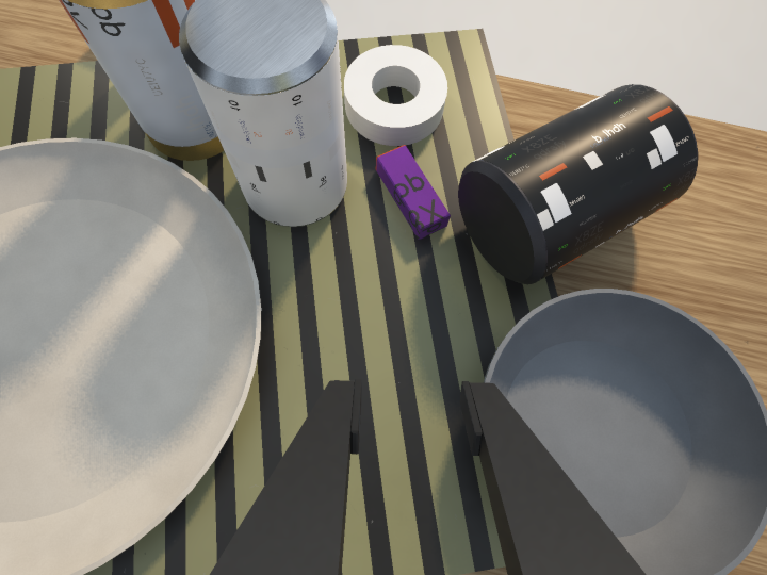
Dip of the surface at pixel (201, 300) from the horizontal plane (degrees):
1
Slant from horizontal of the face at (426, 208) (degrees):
0
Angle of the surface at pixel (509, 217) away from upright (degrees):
0
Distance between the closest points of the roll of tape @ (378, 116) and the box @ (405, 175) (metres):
0.01
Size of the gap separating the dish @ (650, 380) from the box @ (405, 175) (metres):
0.08
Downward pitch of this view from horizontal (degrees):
69
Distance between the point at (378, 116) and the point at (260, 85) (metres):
0.13
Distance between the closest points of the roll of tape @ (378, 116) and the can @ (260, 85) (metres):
0.02
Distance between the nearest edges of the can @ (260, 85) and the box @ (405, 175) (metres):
0.02
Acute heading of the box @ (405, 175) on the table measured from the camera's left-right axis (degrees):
62
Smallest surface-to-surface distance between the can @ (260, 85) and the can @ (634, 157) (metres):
0.07
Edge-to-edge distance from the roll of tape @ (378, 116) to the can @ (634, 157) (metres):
0.05
